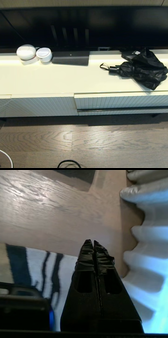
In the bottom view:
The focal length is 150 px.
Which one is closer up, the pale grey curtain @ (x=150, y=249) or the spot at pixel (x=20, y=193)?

the spot at pixel (x=20, y=193)

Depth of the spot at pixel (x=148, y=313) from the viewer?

about 79 cm

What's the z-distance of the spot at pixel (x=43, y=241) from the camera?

about 74 cm

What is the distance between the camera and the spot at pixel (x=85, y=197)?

about 80 cm

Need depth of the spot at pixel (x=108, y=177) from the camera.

about 84 cm

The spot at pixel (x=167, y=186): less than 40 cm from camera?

no

